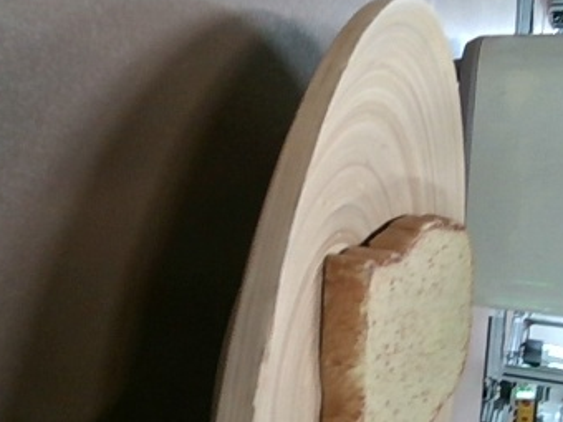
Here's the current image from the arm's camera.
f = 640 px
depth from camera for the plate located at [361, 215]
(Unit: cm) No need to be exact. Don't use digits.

twenty-six centimetres

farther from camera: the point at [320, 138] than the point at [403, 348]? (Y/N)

N

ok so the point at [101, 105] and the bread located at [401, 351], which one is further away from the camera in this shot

the bread located at [401, 351]

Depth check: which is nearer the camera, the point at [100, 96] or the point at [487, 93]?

the point at [100, 96]

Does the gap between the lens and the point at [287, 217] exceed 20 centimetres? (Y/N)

N

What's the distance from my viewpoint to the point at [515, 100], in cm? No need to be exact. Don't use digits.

fifty-five centimetres

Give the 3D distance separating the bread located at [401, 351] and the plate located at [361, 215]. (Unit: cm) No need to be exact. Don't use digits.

six centimetres

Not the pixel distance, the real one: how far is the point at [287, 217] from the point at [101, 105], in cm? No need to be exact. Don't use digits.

five centimetres

